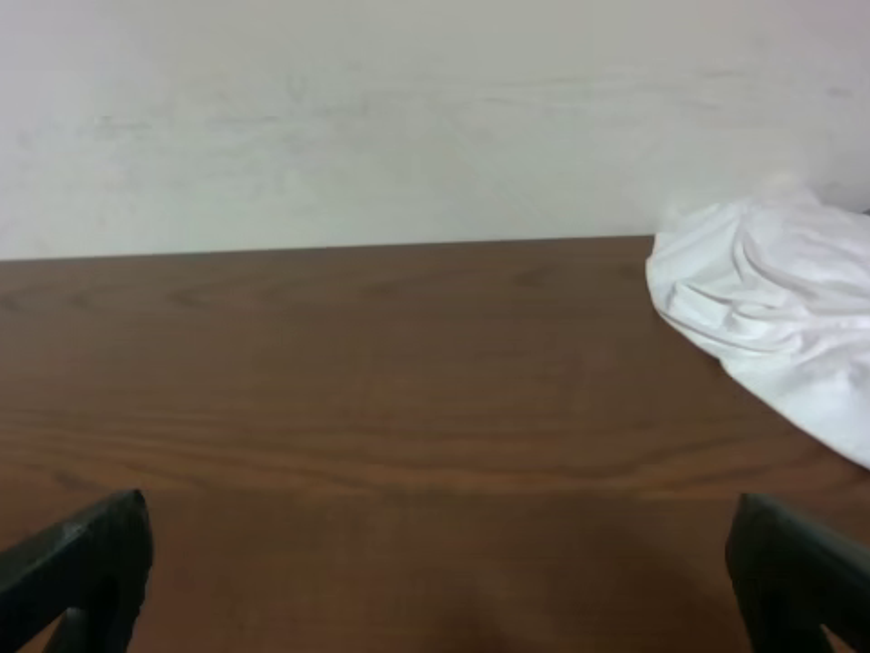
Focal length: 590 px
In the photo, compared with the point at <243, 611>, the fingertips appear higher.
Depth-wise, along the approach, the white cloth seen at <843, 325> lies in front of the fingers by 27.4cm.
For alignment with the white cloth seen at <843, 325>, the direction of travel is right.
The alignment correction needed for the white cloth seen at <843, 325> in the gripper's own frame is 26.2cm to the right and 8.7cm down.
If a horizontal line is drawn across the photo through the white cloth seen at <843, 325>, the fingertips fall below it.
